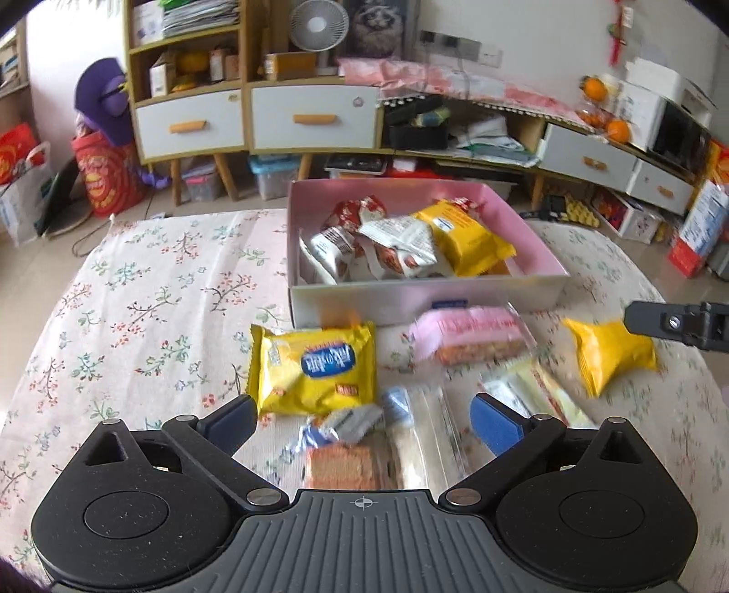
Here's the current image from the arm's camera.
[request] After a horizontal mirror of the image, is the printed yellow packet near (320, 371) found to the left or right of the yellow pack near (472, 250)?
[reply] right
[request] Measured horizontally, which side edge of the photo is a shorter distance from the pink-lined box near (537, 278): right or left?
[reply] right
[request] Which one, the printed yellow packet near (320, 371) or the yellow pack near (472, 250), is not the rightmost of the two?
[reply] the printed yellow packet
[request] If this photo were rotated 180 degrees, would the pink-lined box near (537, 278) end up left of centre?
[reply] yes
